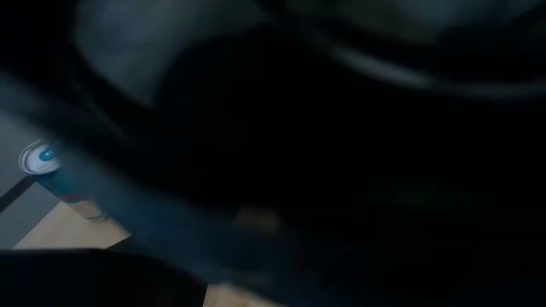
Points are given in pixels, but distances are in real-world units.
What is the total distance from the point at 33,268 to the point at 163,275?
0.024 metres

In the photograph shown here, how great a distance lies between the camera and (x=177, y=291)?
2.42 inches

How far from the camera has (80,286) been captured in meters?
0.036

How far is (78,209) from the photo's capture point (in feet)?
1.190

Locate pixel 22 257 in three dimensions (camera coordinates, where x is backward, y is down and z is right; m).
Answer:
(-0.034, 0.013, -0.032)

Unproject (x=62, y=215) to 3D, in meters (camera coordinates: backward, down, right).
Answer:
(-0.397, 0.086, -0.308)

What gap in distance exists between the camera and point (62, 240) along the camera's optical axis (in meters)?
0.376

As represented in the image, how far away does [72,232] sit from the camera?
384 mm

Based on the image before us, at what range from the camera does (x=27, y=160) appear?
0.295 meters

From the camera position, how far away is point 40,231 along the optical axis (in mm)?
382

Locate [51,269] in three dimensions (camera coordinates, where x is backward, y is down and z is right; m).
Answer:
(-0.035, 0.014, -0.028)

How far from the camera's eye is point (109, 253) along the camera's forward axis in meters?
0.038

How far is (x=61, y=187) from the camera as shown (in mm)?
313
